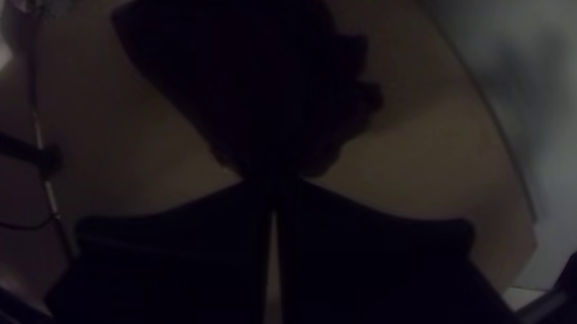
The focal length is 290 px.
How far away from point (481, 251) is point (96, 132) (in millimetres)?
675

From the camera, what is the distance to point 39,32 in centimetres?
36.4

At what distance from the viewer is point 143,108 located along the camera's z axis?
14.96 inches

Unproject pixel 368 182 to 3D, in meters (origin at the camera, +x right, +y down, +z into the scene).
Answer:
(0.116, 0.033, 0.408)

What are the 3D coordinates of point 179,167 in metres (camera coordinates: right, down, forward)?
(-0.149, 0.012, 0.376)

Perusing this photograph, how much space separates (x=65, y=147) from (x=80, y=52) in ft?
0.563

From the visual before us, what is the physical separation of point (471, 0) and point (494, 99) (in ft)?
0.773

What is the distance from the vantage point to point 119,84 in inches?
14.94

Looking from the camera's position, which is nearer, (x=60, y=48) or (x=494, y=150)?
(x=60, y=48)

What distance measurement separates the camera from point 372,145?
0.417 meters

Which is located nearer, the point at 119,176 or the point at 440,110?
the point at 119,176

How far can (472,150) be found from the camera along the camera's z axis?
44.1cm

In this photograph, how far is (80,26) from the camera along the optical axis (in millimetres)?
381

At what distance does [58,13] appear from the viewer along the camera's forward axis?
373mm

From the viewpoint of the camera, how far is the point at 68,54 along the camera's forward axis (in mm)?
371

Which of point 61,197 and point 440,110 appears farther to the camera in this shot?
point 440,110

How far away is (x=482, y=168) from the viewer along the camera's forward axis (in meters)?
0.439

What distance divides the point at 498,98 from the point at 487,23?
17.7cm

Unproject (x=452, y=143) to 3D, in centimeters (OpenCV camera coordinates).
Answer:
(28.3, -1.9, 43.7)

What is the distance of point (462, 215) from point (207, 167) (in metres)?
0.416

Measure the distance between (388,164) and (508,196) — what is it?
0.966 ft
